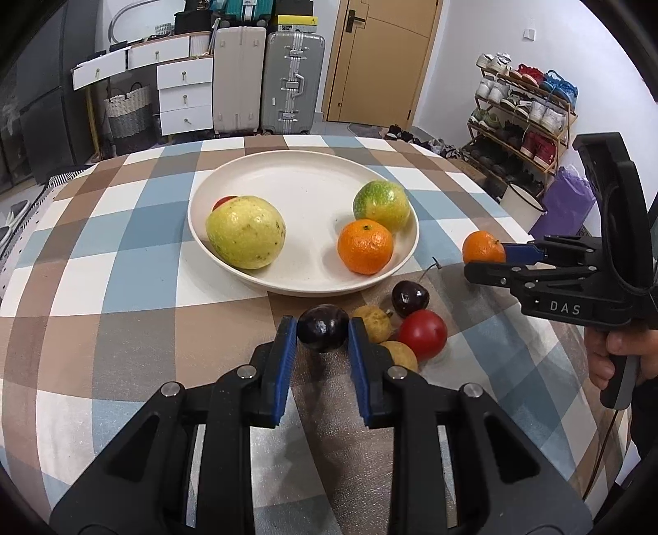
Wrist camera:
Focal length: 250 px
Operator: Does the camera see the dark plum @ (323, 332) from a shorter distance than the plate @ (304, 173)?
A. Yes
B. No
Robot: A. Yes
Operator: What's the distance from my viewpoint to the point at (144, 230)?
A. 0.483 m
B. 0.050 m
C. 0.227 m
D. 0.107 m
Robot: C. 0.227 m
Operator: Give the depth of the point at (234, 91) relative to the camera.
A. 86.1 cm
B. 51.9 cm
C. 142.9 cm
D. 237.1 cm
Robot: C. 142.9 cm
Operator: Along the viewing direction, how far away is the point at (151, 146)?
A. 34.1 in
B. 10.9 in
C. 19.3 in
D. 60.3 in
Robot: D. 60.3 in
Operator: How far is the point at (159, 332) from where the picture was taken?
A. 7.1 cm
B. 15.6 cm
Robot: B. 15.6 cm
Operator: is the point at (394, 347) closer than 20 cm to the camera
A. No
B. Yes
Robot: B. Yes
